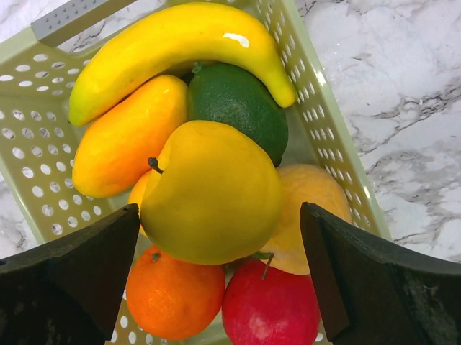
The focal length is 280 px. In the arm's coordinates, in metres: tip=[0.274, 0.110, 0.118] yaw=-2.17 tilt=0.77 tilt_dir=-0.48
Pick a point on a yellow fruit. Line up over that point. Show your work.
Yellow fruit: pixel (194, 31)
Where the gripper would land: (221, 211)
Error right in the image ≈ -0.019 m
Error up in the image ≈ 0.104 m
Image right, in the arm's axes = (cos(yaw), sin(yaw)) = (cos(-2.17), sin(-2.17)) = (-0.564, -0.826)
Image up, in the arm's axes = (-sin(yaw), cos(yaw)) = (0.826, -0.564)
Move = error right × image right + error up × image up = -0.019 × (-0.564, -0.826) + 0.104 × (0.826, -0.564) = (0.097, -0.043) m
Goal = tip + move = (0.274, 0.110) + (0.097, -0.043) = (0.371, 0.067) m
Distance to move = √(0.097² + (-0.043)²) = 0.106 m
Lined up before the move (within 0.02 m)? 0.106 ≥ 0.02, so no
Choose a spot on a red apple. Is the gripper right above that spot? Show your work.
Red apple: pixel (271, 310)
Where the gripper would land: (221, 211)
Error right in the image ≈ 0.026 m
Error up in the image ≈ -0.077 m
Image right, in the arm's axes = (cos(yaw), sin(yaw)) = (cos(-2.17), sin(-2.17)) = (-0.564, -0.826)
Image up, in the arm's axes = (-sin(yaw), cos(yaw)) = (0.826, -0.564)
Move = error right × image right + error up × image up = 0.026 × (-0.564, -0.826) + (-0.077) × (0.826, -0.564) = (-0.078, 0.022) m
Goal = tip + move = (0.274, 0.110) + (-0.078, 0.022) = (0.196, 0.132) m
Distance to move = √((-0.078)² + 0.022²) = 0.081 m
Lined up (within 0.02 m)? 0.081 ≥ 0.02, so no
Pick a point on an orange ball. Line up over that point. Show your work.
Orange ball: pixel (175, 296)
Where the gripper would land: (221, 211)
Error right in the image ≈ -0.038 m
Error up in the image ≈ -0.066 m
Image right, in the arm's axes = (cos(yaw), sin(yaw)) = (cos(-2.17), sin(-2.17)) = (-0.564, -0.826)
Image up, in the arm's axes = (-sin(yaw), cos(yaw)) = (0.826, -0.564)
Move = error right × image right + error up × image up = -0.038 × (-0.564, -0.826) + (-0.066) × (0.826, -0.564) = (-0.033, 0.069) m
Goal = tip + move = (0.274, 0.110) + (-0.033, 0.069) = (0.241, 0.179) m
Distance to move = √((-0.033)² + 0.069²) = 0.076 m
Lined up before the move (within 0.02 m)? 0.076 ≥ 0.02, so no
